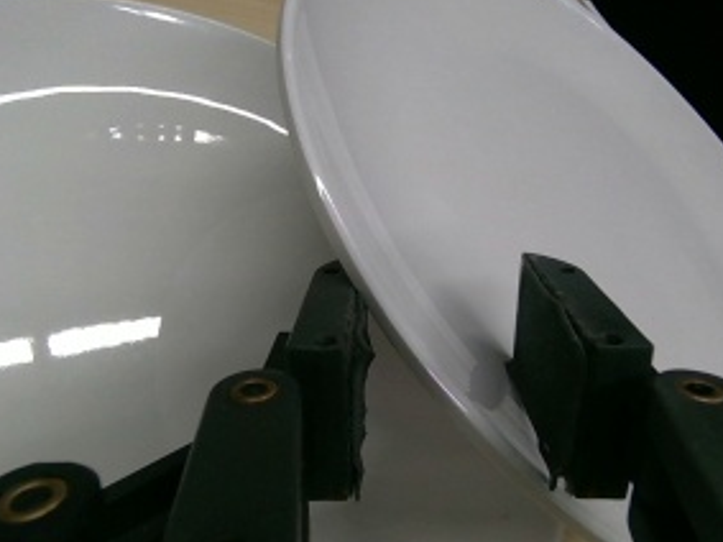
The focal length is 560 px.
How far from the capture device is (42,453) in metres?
0.116

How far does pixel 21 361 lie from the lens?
124 mm

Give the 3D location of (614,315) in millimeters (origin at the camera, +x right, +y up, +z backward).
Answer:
(35, -6, -75)

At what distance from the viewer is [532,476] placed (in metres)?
0.083

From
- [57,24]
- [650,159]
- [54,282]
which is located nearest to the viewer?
[54,282]

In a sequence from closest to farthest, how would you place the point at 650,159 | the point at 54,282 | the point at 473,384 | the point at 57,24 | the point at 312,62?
the point at 473,384, the point at 312,62, the point at 54,282, the point at 57,24, the point at 650,159

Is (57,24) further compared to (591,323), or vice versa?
(57,24)

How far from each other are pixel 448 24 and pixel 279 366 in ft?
0.453

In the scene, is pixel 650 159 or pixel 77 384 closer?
pixel 77 384

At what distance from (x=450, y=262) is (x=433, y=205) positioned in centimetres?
1.7

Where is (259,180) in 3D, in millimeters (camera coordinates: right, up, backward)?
(-33, 30, -184)

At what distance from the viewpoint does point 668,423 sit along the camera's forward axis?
0.197 feet

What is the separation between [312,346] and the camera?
0.075 meters

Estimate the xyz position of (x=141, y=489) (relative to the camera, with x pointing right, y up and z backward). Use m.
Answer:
(-0.025, -0.025, -0.065)

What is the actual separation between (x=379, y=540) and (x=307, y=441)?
0.072m

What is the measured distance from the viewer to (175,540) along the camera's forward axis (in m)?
0.049

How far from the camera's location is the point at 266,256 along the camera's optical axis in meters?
0.171

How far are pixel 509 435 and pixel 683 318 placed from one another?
11.9cm

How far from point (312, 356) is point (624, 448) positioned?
44 mm

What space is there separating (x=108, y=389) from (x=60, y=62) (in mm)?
95

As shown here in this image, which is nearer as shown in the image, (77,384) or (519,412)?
(519,412)

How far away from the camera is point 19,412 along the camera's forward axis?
0.118 m

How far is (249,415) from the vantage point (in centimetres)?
6.5
